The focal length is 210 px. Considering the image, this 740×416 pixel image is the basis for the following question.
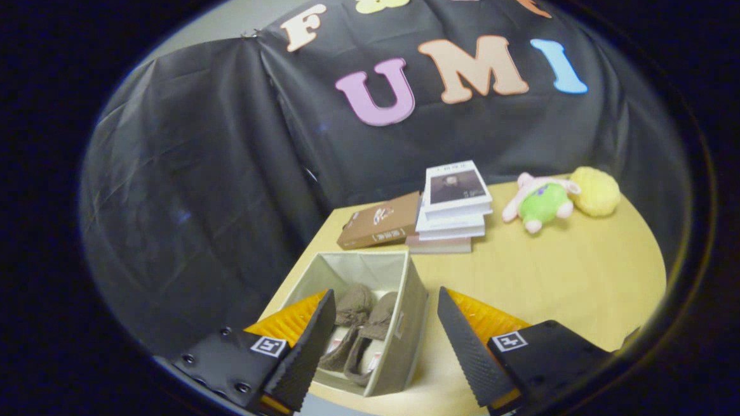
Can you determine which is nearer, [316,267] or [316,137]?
[316,267]

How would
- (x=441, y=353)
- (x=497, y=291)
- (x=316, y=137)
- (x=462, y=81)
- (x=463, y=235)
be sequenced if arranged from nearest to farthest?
(x=441, y=353), (x=497, y=291), (x=463, y=235), (x=462, y=81), (x=316, y=137)

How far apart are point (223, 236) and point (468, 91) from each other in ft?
3.617

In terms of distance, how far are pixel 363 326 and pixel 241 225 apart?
64.9cm

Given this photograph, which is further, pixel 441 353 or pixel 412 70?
pixel 412 70

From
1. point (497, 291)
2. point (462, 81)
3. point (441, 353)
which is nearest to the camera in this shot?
point (441, 353)

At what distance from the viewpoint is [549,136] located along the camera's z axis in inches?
20.91

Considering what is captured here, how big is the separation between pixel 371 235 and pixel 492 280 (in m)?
0.343

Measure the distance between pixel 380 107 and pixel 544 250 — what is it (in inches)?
32.30

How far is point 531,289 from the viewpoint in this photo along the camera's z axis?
29.7cm

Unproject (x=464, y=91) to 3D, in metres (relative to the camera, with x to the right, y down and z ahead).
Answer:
(0.338, -0.505, 0.602)

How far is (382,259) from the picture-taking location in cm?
34.3

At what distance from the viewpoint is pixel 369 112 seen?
813mm

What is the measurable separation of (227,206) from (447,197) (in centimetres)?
76.7

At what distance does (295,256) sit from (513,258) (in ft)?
2.851

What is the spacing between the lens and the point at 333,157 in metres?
1.007

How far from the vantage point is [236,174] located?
0.709 metres

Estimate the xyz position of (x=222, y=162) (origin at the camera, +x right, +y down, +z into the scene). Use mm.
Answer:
(-587, -207, 651)

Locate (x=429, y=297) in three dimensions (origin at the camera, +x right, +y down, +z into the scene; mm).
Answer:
(123, 221, 395)

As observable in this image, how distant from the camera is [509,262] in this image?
379 mm

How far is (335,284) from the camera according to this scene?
416mm

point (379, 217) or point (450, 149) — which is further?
point (450, 149)

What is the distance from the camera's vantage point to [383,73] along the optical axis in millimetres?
671
